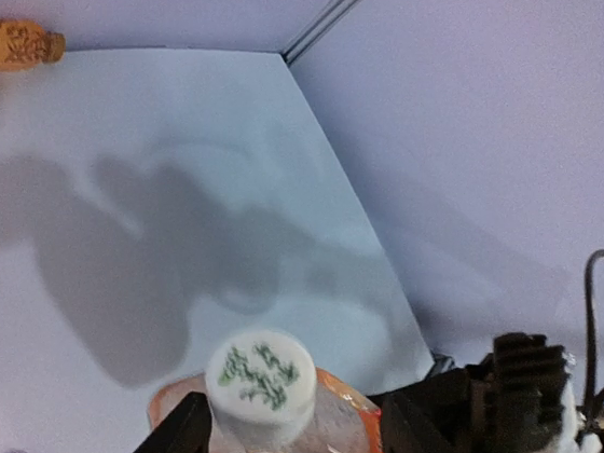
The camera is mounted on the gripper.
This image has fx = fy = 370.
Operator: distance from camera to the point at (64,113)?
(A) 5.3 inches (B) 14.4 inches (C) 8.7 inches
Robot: B
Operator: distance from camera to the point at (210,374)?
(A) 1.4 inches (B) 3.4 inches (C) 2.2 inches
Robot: B
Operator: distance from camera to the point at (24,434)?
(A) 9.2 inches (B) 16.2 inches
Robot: A
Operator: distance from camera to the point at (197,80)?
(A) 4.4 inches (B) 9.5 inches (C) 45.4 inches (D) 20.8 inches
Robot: D
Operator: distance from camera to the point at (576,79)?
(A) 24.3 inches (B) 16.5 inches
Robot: B
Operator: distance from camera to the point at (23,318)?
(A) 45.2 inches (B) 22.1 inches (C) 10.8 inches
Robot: C
